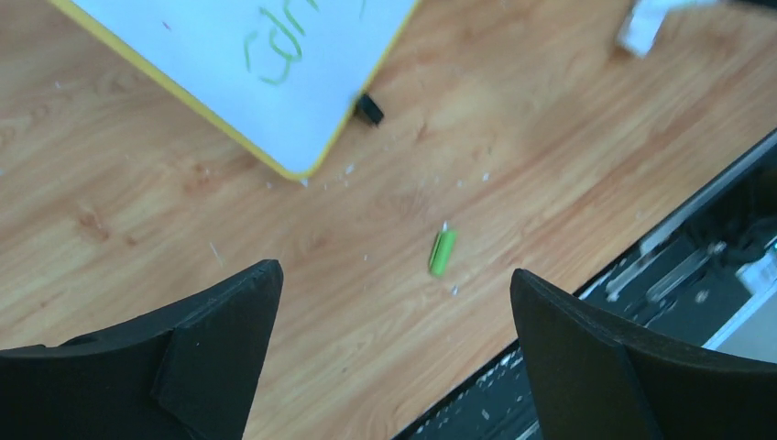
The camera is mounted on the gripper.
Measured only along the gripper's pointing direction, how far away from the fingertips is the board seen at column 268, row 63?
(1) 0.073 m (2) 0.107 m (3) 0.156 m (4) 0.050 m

3

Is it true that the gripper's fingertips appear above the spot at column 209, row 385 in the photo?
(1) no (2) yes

2

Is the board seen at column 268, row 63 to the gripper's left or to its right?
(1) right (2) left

2

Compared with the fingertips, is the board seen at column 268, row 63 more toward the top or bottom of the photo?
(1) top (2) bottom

1

